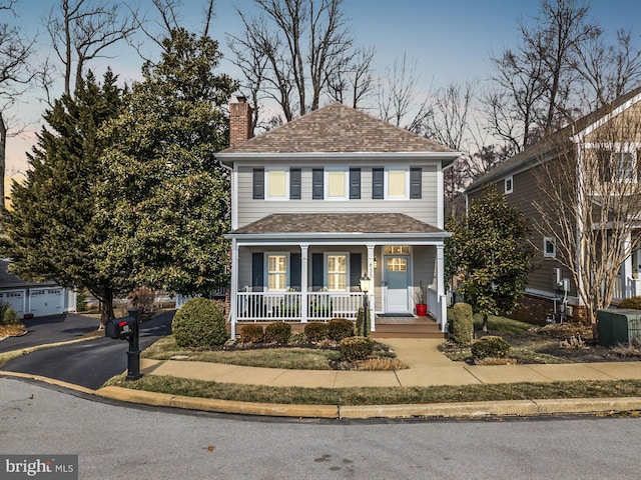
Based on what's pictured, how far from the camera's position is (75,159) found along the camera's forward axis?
54.4 feet

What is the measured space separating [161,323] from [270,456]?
1706 cm

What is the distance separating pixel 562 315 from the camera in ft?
51.9

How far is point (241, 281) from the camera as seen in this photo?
16031mm

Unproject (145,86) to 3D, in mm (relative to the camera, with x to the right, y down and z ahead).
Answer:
(-6511, -5728, 15727)

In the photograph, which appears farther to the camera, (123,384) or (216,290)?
(216,290)

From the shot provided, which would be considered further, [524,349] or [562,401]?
[524,349]

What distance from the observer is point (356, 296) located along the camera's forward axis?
15.1 metres

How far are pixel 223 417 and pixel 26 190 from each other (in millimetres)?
15287

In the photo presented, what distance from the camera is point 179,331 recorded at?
39.0 ft

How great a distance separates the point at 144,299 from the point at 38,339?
763cm

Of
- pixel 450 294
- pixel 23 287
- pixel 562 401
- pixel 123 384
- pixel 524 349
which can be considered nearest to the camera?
pixel 562 401

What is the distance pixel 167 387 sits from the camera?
7977 mm

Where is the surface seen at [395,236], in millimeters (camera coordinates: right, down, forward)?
(2486, -117, 14062)

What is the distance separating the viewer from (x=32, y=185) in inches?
675

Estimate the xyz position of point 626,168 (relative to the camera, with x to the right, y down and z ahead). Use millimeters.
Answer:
(8840, -2069, 12195)

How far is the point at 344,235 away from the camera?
1410 centimetres

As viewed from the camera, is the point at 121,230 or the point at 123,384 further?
the point at 121,230

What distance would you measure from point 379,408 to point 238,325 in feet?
28.4

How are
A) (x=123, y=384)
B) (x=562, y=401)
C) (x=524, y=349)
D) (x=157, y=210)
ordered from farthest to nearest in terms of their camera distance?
(x=157, y=210) > (x=524, y=349) > (x=123, y=384) > (x=562, y=401)

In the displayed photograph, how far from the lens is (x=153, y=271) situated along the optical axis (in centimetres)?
1492

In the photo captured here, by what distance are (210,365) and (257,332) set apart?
3036 millimetres

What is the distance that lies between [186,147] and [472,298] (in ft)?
38.7
